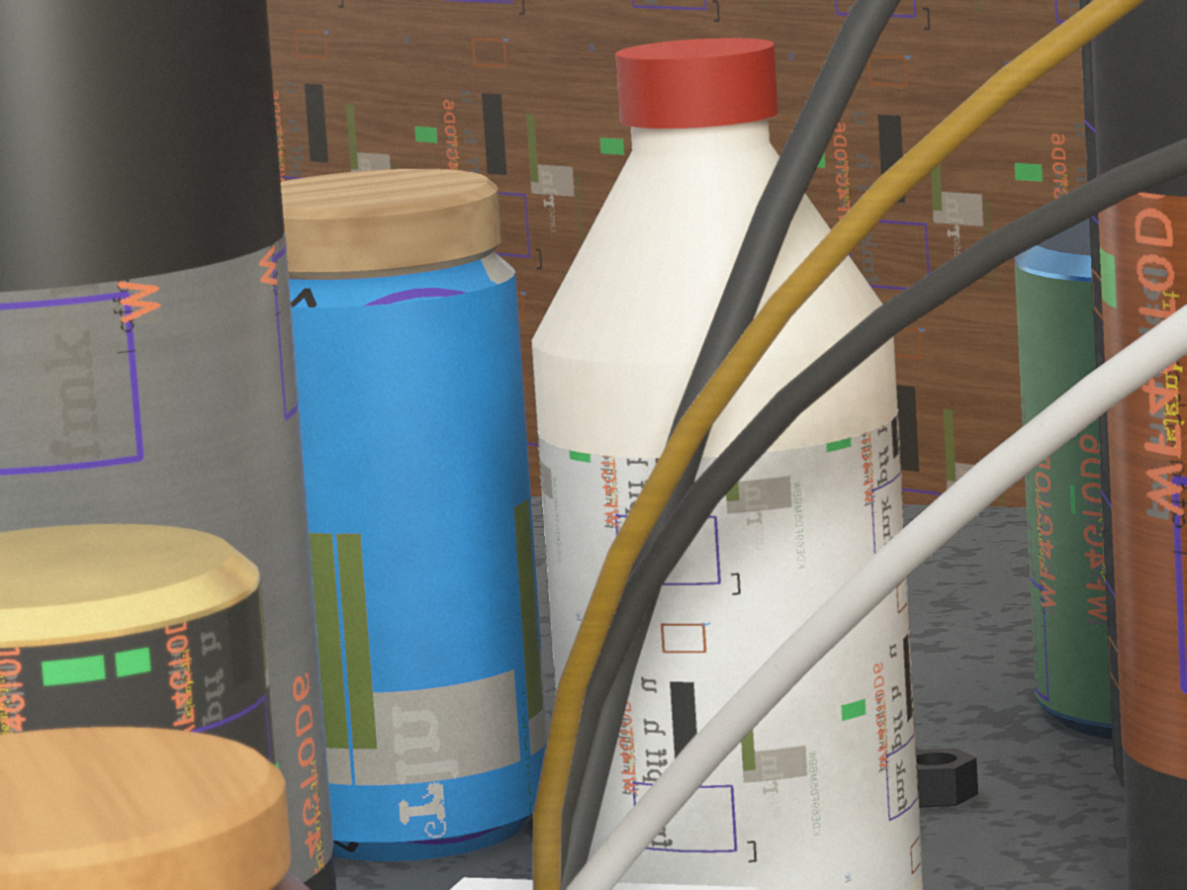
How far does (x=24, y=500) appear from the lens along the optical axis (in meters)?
0.82

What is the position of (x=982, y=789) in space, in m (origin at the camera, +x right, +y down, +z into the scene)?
(0.085, 0.075, 1.031)

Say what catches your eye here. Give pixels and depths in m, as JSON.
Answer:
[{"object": "bottle", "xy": [766, 536], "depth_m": 0.880}, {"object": "nut", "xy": [946, 776], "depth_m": 1.018}]

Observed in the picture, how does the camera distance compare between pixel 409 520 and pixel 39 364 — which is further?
pixel 409 520

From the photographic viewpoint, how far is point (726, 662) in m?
0.88

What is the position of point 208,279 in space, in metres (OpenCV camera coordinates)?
(-0.067, -0.029, 0.822)

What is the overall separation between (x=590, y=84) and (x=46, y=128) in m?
4.41

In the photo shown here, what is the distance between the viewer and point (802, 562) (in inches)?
34.77

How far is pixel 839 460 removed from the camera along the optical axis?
0.88 meters

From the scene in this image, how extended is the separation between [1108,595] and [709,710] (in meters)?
0.17

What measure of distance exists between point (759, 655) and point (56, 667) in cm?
20.0

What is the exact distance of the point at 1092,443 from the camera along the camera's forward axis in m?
1.05

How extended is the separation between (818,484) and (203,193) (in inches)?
5.34

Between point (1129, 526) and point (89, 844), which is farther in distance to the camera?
point (1129, 526)

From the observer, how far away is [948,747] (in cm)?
106.6

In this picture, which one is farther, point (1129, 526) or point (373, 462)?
point (373, 462)

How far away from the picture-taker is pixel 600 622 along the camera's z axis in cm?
78.8

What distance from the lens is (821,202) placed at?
196.90 inches
